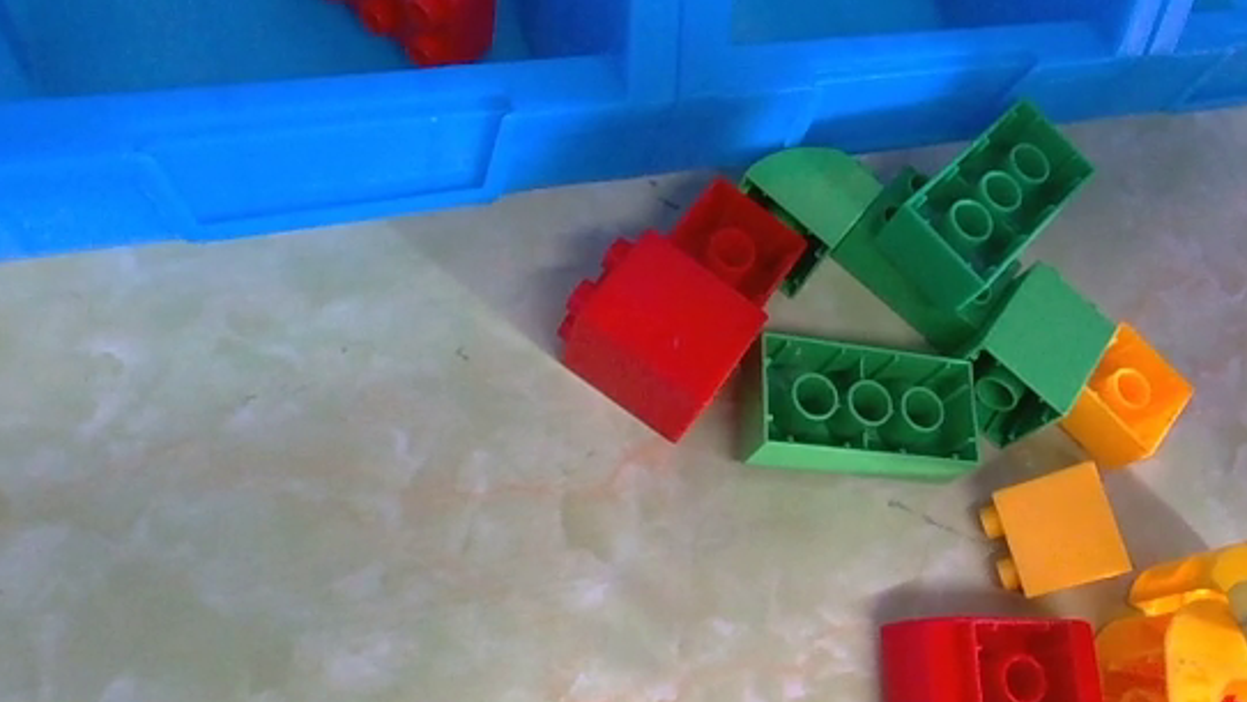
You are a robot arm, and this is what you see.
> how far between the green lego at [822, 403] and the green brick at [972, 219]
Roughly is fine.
0.07 metres
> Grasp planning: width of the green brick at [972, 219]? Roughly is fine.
0.03 metres
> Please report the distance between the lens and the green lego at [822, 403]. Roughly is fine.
0.24 metres
